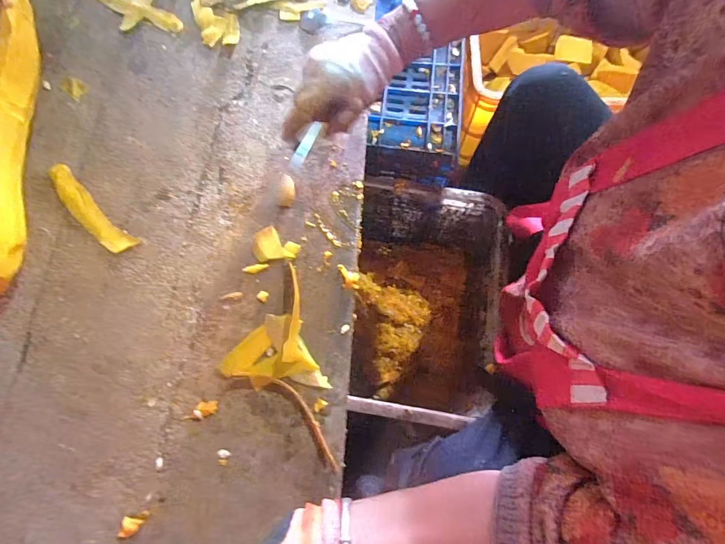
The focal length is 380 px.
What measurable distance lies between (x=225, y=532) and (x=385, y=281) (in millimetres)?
495

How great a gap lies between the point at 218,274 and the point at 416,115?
0.382 metres

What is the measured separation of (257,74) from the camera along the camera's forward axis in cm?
53.9

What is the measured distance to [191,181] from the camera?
1.582 feet

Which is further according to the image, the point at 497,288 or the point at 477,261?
the point at 477,261

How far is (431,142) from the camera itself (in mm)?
582

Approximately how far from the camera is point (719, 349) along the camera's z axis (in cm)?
17.4

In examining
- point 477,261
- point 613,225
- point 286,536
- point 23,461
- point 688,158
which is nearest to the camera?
point 688,158

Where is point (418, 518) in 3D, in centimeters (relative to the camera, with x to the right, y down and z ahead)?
(4.4, 19.6, 30.4)

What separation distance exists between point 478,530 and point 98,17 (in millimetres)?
785

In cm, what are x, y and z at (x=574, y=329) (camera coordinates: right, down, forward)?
(13.5, 3.6, 24.3)

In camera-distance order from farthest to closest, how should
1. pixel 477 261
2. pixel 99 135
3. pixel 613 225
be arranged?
pixel 477 261
pixel 99 135
pixel 613 225

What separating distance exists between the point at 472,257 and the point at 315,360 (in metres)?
0.412

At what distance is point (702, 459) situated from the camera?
17.3 cm

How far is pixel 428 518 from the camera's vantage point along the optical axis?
30.5 cm

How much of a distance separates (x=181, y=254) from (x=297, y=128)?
204 millimetres

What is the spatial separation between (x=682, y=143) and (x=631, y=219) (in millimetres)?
45

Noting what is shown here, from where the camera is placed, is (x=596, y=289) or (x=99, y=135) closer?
(x=596, y=289)

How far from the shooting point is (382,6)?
68.7 centimetres

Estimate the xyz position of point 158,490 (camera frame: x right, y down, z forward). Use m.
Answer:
(-0.203, 0.218, 0.382)

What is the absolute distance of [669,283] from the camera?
18.7cm

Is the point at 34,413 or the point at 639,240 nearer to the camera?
the point at 639,240

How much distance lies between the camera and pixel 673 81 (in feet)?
0.667
